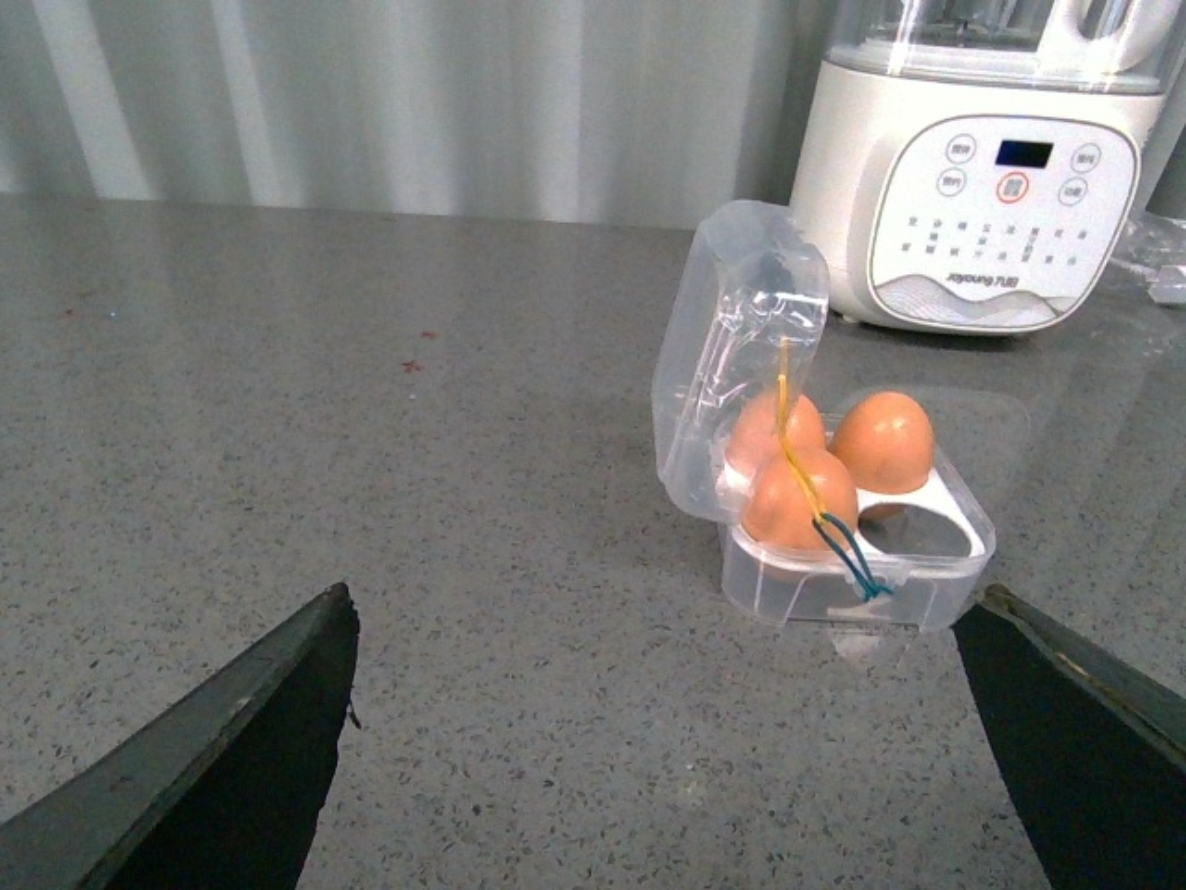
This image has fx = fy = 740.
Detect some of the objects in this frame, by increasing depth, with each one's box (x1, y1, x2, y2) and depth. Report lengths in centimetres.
brown egg: [741, 449, 858, 551]; 25.8 cm
clear plastic egg carton: [713, 445, 995, 630]; 26.8 cm
brown egg: [830, 391, 934, 493]; 29.5 cm
white blender: [791, 0, 1186, 336]; 44.2 cm
clear plastic bag: [1110, 211, 1186, 306]; 62.3 cm

